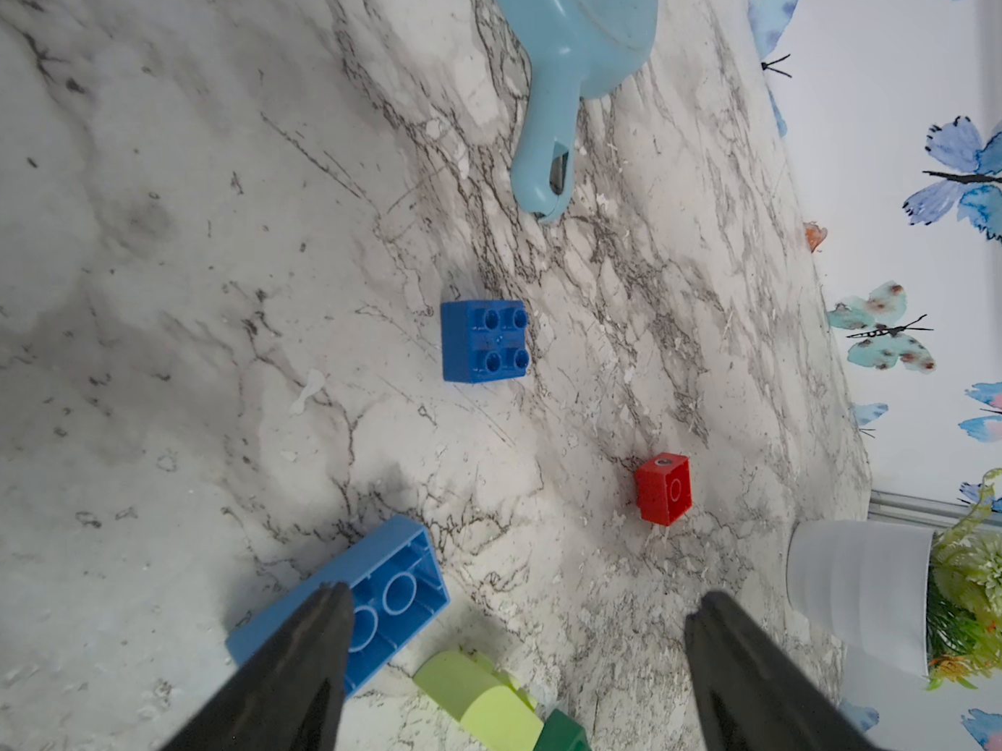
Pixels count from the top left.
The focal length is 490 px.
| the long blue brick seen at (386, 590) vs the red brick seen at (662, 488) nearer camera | the long blue brick |
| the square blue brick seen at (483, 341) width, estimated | 4 cm |
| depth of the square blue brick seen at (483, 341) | 20 cm |
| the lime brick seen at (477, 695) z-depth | 18 cm |
